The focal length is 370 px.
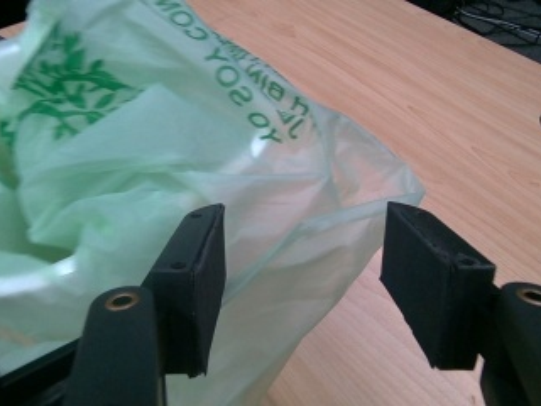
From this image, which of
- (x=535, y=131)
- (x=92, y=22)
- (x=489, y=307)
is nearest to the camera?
(x=489, y=307)

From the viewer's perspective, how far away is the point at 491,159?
34.0 cm

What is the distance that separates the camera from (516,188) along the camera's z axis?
1.053 ft

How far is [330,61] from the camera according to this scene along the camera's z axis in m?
0.426

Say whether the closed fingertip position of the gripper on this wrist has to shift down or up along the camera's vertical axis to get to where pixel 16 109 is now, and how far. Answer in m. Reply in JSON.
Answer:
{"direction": "up", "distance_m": 0.047}

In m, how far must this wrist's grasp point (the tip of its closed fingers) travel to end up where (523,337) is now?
0.065

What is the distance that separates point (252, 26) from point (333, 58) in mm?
119

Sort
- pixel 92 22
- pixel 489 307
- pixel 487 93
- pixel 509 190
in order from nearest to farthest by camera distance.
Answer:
pixel 489 307
pixel 92 22
pixel 509 190
pixel 487 93

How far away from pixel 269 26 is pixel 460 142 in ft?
0.905

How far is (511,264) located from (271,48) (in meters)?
0.339

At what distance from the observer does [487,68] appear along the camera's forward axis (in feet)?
1.390

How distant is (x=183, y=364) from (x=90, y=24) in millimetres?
156

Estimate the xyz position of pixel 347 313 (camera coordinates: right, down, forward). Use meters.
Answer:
(0.054, 0.077, 0.255)

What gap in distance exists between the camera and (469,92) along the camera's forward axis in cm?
39.7

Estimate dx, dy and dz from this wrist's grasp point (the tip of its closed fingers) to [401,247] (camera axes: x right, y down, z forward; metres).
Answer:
(0.023, 0.005, -0.022)

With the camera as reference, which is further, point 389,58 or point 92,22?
point 389,58

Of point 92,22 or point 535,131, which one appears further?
point 535,131

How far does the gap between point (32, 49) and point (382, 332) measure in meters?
0.253

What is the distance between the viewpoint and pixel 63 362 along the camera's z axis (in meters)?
0.063

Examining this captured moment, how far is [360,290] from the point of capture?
266mm

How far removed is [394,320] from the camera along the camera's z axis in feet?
0.830

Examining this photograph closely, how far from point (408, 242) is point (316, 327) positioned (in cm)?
18.1

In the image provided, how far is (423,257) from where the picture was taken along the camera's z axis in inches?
3.11

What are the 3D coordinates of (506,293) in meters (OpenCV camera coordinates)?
(0.042, 0.016, 0.064)

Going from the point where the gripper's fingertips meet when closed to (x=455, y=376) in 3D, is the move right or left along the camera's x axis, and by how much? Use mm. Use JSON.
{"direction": "right", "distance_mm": 109}

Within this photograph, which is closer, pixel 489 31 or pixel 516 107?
pixel 516 107

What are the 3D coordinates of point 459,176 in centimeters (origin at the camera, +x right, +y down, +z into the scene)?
(16.9, -2.4, 32.8)
